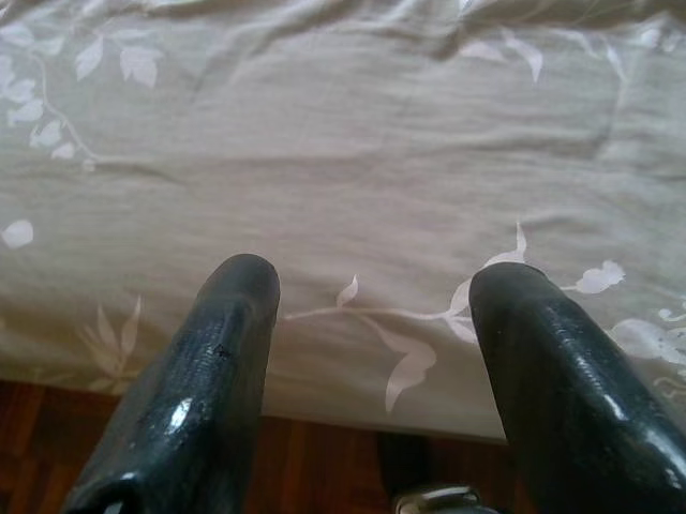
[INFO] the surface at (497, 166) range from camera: 27.6 cm.
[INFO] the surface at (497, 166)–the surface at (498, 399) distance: 21.3 cm.
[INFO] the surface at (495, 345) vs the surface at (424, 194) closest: The surface at (495, 345).
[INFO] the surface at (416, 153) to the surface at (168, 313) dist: 19.1 cm.
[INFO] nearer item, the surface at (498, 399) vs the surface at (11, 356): The surface at (498, 399).
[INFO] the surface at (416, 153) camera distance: 28.3 cm.
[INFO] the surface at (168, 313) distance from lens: 27.6 cm.
